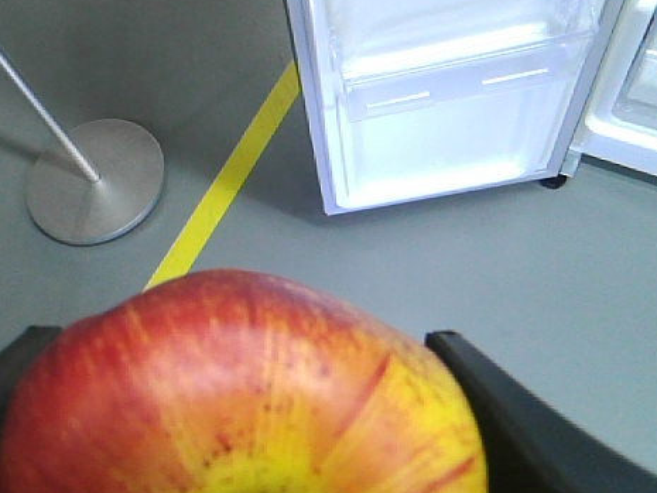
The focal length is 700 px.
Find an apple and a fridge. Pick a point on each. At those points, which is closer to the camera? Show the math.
Apple: pixel (235, 418), depth ≈ 8.6 cm
Fridge: pixel (492, 37), depth ≈ 83.7 cm
Comparison: 8.6 < 83.7
Closer: apple
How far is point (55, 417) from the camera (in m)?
0.088
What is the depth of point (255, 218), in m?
1.278
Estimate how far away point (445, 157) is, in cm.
105.9
